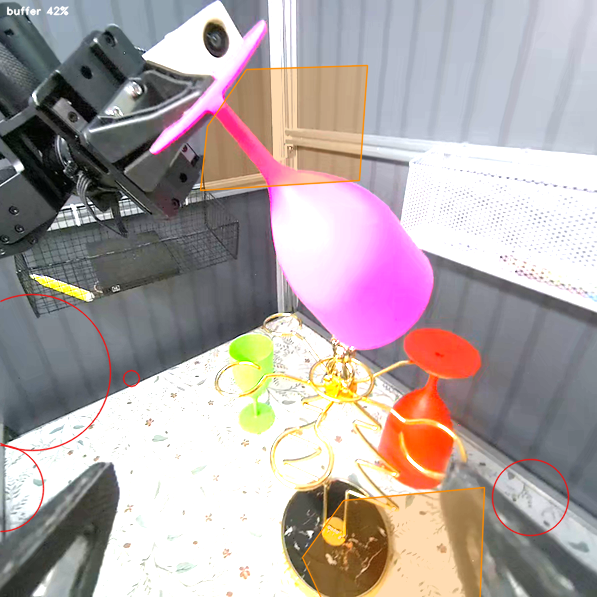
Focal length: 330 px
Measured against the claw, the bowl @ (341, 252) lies right.
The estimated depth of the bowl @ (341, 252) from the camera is 18.4 centimetres.
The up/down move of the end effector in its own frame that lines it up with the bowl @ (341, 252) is 2.3 centimetres up.
